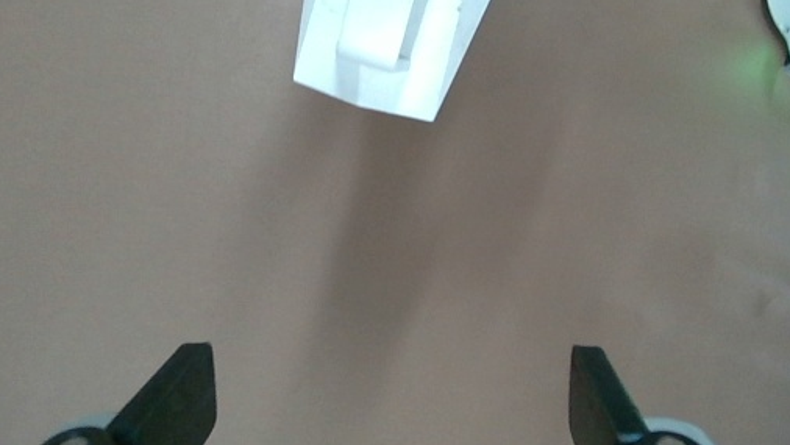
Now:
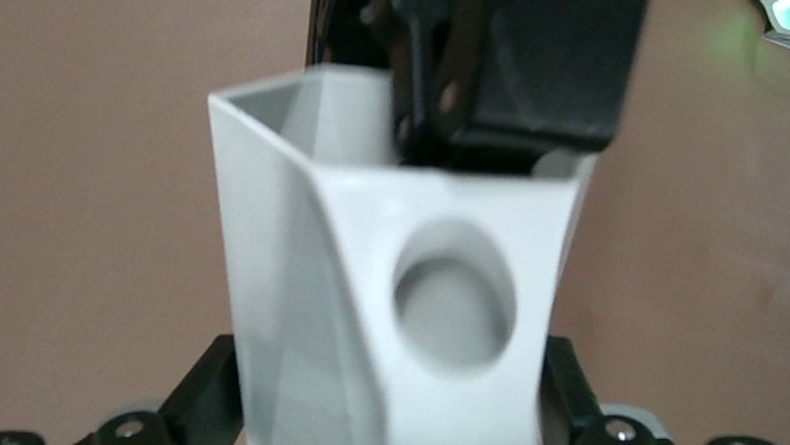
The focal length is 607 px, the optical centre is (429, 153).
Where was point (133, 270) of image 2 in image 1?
[192, 213]
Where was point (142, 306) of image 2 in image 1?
[197, 246]
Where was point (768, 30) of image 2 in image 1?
[788, 63]
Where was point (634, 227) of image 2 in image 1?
[649, 228]
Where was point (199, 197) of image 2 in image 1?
[258, 153]
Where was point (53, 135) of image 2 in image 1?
[133, 80]
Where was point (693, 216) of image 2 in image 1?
[703, 224]
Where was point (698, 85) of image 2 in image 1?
[719, 105]
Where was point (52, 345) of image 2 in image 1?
[112, 272]
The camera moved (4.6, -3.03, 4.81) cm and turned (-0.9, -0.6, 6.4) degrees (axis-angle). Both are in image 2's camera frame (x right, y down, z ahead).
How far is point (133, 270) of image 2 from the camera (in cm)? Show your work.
Same point in image 1: (192, 213)
Lens distortion: small
Without the rotation = (192, 213) rotated by (0.9, 0.6, -6.4) degrees = (207, 229)
Shift in x = 207 - 133 = 74 px
Pixels from centre = 207 - 429 = -222 px
Depth = (focal length × move right - pixels from centre × move ahead) / shift = (607 × 4.6 - (-222) × 4.81) / 74 = (2792.2 - (-1067.82)) / 74 = 3860.02 / 74 = 52.2 cm
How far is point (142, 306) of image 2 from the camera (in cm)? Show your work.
Same point in image 1: (197, 246)
Lens distortion: small
Without the rotation = (197, 246) rotated by (0.9, 0.6, -6.4) degrees = (216, 261)
Shift in x = 216 - 142 = 74 px
Pixels from centre = 216 - 429 = -213 px
Depth = (focal length × move right - pixels from centre × move ahead) / shift = (607 × 4.6 - (-213) × 4.81) / 74 = (2792.2 - (-1024.53)) / 74 = 3816.73 / 74 = 51.6 cm
